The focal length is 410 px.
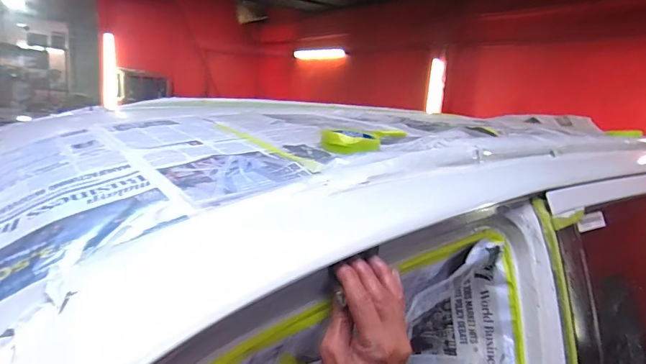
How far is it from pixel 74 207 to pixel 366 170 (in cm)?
32.7

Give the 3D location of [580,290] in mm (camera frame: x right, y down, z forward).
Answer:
(400, 170, 639)

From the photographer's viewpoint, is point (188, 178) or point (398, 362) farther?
point (188, 178)

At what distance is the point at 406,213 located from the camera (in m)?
0.491

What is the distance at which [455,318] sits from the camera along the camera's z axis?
61.6 centimetres

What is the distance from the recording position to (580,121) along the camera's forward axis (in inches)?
89.31

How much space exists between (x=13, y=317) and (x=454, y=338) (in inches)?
21.45

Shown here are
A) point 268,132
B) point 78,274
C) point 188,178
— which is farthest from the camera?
point 268,132

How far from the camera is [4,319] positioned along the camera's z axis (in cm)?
29.3

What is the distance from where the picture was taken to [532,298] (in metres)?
0.585

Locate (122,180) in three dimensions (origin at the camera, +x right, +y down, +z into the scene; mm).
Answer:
(-237, -1, 486)

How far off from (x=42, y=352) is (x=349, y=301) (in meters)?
0.226

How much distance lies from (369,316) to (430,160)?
302 millimetres

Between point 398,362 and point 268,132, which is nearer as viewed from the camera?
point 398,362

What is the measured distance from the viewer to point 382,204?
0.480 m

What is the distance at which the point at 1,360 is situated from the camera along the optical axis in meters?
0.266

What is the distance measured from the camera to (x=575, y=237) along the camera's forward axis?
656 mm

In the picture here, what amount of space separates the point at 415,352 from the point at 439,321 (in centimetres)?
6.3

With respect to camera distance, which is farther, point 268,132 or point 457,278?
point 268,132

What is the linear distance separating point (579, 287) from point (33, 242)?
72.5 centimetres

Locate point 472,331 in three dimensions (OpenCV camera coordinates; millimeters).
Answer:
(221, 220, 604)

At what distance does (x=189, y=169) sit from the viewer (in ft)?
1.704

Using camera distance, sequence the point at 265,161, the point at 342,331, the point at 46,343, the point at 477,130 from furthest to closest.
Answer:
1. the point at 477,130
2. the point at 265,161
3. the point at 342,331
4. the point at 46,343
